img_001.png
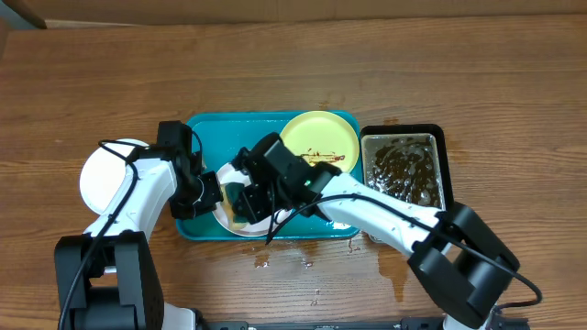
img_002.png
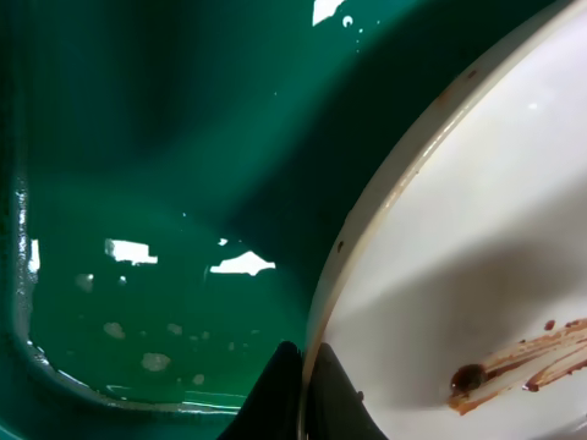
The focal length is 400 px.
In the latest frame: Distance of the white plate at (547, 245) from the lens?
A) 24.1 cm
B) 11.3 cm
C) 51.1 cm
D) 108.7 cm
B
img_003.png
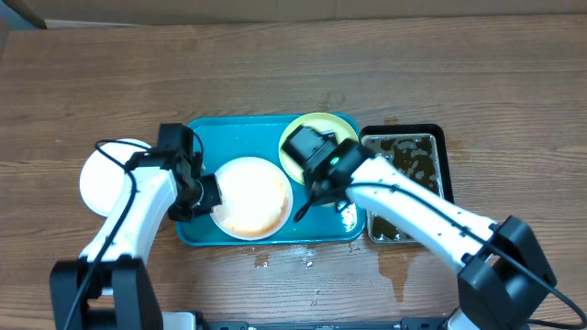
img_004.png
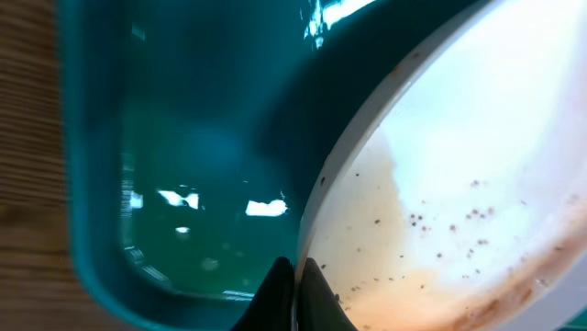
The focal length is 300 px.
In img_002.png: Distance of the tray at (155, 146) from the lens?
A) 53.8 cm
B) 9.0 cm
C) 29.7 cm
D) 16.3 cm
B
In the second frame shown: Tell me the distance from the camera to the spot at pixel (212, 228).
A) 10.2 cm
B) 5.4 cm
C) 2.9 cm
A
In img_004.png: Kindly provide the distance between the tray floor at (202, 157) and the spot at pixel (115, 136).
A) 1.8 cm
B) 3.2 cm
B
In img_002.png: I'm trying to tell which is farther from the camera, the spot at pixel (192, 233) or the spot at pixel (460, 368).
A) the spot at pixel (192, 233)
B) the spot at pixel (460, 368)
B
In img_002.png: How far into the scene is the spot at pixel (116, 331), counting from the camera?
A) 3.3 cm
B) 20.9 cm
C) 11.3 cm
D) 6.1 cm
C
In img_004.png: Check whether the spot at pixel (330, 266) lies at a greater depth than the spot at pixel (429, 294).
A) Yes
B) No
B
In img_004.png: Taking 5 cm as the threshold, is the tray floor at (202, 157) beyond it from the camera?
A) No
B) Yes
B
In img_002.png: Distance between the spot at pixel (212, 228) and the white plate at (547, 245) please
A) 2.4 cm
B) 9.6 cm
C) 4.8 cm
B
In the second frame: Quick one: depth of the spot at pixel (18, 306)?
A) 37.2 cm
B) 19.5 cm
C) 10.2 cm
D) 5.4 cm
C
